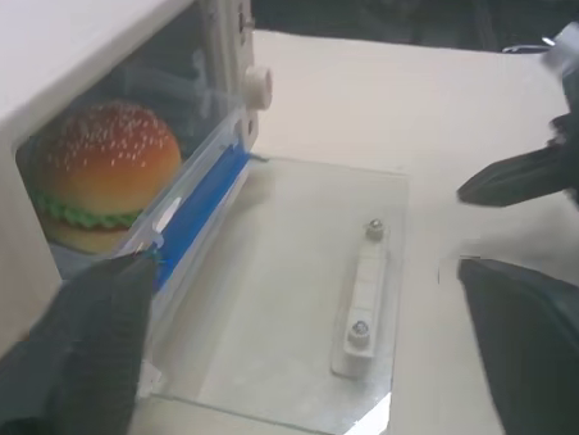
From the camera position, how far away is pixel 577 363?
0.218 ft

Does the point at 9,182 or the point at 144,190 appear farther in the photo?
the point at 144,190

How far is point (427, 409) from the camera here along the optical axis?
10.82 inches

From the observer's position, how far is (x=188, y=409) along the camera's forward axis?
0.906 feet

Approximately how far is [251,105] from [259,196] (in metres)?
0.081

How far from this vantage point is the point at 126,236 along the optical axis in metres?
0.246

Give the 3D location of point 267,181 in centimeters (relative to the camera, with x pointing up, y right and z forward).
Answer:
(3.2, -2.0, 45.4)

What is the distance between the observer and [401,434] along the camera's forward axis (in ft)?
0.866

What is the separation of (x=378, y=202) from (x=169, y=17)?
23.5 centimetres

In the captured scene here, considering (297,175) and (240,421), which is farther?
(297,175)

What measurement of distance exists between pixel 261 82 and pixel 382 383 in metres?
0.231

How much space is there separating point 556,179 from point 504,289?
0.947ft

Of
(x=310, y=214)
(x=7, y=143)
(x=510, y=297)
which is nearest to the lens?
(x=510, y=297)

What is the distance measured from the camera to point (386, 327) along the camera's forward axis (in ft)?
1.050

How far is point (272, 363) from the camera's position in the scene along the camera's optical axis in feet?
0.986

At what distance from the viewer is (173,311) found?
0.306 m

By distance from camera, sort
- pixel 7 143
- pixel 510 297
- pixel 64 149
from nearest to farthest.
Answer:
pixel 510 297, pixel 7 143, pixel 64 149

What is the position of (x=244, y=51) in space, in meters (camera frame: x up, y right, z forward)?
(0.120, -0.033, 0.372)

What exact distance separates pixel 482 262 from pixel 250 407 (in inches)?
8.39

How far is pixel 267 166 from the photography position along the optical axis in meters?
0.475

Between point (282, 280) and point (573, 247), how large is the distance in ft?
0.712

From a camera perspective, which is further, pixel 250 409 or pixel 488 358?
pixel 250 409

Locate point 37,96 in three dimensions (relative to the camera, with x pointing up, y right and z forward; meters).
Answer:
(0.040, -0.083, 0.165)
